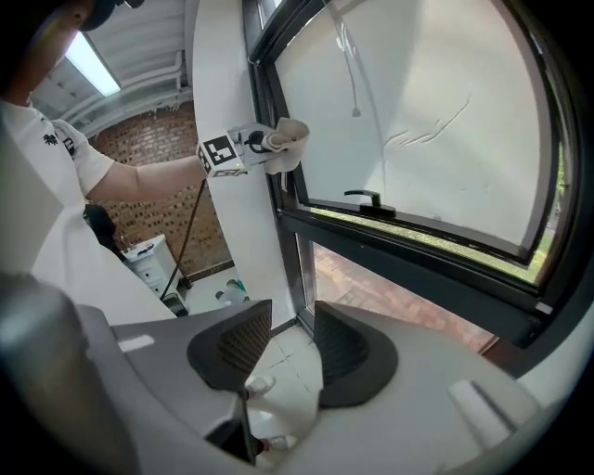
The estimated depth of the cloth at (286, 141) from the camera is 0.264 m.
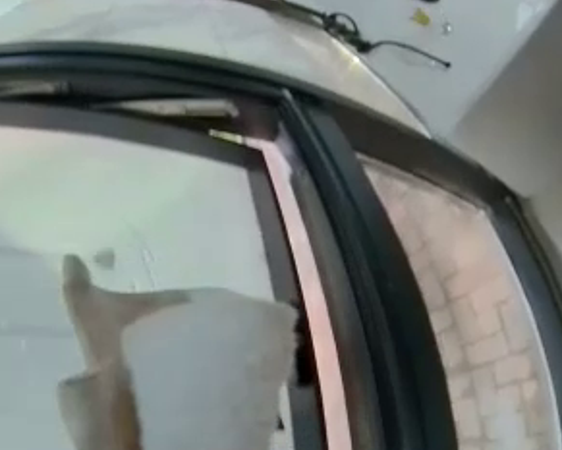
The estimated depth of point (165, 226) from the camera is 0.392 m.
